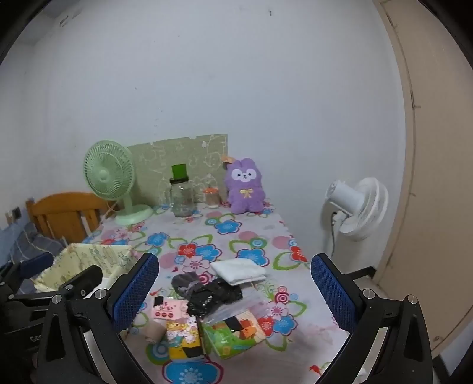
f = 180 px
**What distance separates the white cloth near (x=237, y=271) from the camera? I need it in mm.**
303

**Determine the physical width of the purple plush rabbit. I need it in mm.**
126

**Judging from the image, how far is the green fan near (x=109, y=169) from the white cloth near (x=237, y=271)? I need it in mm.**
506

